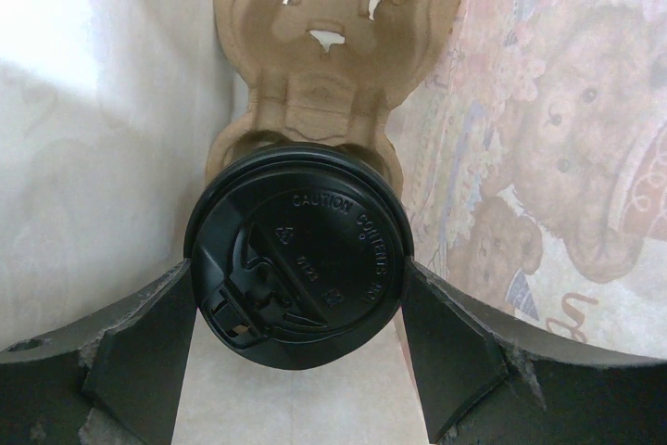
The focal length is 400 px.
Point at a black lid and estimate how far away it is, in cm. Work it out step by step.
Pixel: (298, 235)
Opposite edges: (246, 158), (351, 351)
Size in the image = sqrt((351 - 246)**2 + (351 - 158)**2) = 220 px
Real size ~ 8.0 cm
Distance from the camera = focal length * real size / size in the image = 400 * 8.0 / 220 = 14.5 cm
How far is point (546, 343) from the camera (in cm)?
7.5
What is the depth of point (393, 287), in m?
0.144
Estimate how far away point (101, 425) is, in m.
0.075
